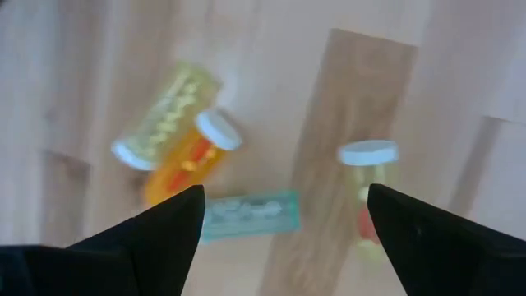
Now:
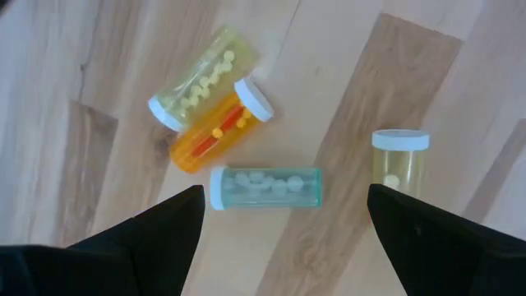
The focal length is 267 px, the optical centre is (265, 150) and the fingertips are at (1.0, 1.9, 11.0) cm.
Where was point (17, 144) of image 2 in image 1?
out of view
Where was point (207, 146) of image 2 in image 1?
[181, 179]
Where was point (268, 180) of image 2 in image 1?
[245, 207]
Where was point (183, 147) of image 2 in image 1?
[158, 183]
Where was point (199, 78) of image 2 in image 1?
[163, 114]
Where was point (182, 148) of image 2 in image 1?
[157, 184]
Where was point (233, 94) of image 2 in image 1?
[197, 127]
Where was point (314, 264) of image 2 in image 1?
[305, 284]
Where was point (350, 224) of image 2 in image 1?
[334, 240]
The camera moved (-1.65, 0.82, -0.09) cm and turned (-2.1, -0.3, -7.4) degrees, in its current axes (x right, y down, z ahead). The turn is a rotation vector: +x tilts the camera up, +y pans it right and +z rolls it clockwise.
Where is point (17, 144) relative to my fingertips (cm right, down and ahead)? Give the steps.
Same point in image 1: out of view, so can't triangulate
Depth by eye ~ 19.8 cm
Right of the camera ~ -18.6 cm
Down from the camera ~ -0.5 cm
From the fingertips = (right, down, depth) - fingertips = (-18.6, -0.5, 19.8) - (1.0, 1.9, 11.0) = (-19.6, -2.4, 8.8) cm
Is that point where the fingertips would close? no
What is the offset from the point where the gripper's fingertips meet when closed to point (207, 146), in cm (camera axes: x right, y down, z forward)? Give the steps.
Same point in image 1: (181, 179)
Lens distortion: small
With the camera's turn undone = (181, 179) rotated by (2.1, 0.3, 7.4) degrees = (180, 158)
Parallax in x = 180 - 207 = -27 px
Pixels from centre = 180 - 265 = -85 px
Depth = (focal length * move right - pixels from centre * move ahead) / parallax = (267 * (-1.65) - (-85) * (-0.09)) / (-27) = (-440.55 - 7.65) / (-27) = -448.2 / (-27) = 16.6 cm
Right of the camera = (x - centre x) * depth / focal length = (207 - 265) * 16.6 / 267 = -3.6 cm
Down from the camera = (y - centre y) * depth / focal length = (146 - 150) * 16.6 / 267 = -0.2 cm
From the fingertips = (right, down, depth) - fingertips = (-3.6, -0.2, 16.6) - (1.0, 1.9, 11.0) = (-4.6, -2.1, 5.6) cm
Is that point where the fingertips would close? no
